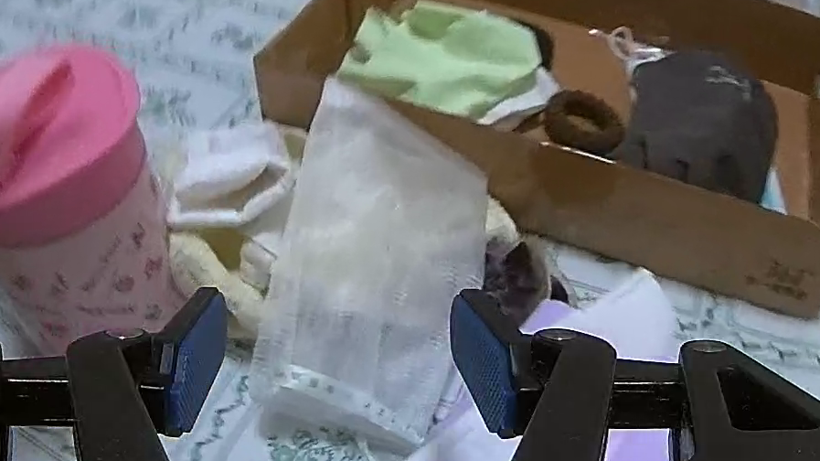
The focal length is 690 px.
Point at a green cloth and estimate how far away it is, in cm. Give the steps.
Location: (443, 57)
Edge pixels: (357, 32), (537, 82)
Size in pixels = √((537 − 357)² + (82 − 32)²) = 187 px
Physical size ≈ 11.6 cm
Depth = focal length × physical size / size in pixels = 690 × 11.6 / 187 = 42.8 cm
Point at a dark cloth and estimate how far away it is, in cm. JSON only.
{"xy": [701, 125], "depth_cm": 34.2}
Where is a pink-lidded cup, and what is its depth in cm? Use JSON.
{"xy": [58, 186], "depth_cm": 21.5}
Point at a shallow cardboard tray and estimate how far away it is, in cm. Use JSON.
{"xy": [686, 231], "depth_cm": 29.5}
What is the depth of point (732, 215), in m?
0.277
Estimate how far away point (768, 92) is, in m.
0.424
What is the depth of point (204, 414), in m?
0.284
